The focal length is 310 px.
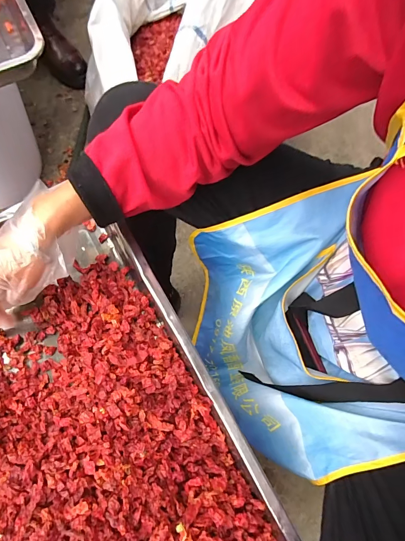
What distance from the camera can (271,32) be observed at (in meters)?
0.28

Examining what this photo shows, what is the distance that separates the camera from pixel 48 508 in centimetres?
25.7

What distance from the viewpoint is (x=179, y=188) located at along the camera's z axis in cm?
37.4

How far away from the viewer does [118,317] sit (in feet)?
1.27

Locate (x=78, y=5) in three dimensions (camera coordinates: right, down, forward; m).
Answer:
(-0.445, -0.841, 1.219)

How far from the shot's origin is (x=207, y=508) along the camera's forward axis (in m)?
0.30

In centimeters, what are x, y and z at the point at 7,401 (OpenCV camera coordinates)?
(-24.6, 16.5, 32.4)

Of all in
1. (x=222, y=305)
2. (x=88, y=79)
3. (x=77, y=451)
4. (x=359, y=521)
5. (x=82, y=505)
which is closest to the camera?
(x=82, y=505)

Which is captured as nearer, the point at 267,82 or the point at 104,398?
the point at 267,82

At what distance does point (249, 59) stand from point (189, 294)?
0.60m

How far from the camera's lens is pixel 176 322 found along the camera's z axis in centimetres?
38.7

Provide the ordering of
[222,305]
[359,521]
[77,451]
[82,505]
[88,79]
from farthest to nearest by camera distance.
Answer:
[88,79] → [222,305] → [359,521] → [77,451] → [82,505]

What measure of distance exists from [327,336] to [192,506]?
0.903 ft

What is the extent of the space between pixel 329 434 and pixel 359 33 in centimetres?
38.0

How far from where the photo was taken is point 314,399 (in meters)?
0.43

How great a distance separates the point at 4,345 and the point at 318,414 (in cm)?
42.7

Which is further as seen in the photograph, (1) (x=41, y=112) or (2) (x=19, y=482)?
(1) (x=41, y=112)

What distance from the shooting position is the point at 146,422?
0.33m

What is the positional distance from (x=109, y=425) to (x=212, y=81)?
13.78 inches

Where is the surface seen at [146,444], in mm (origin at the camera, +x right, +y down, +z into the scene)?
(-64, 201, 313)

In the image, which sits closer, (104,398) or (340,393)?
(104,398)

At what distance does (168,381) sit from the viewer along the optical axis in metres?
0.36

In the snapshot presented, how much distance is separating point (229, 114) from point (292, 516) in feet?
2.72
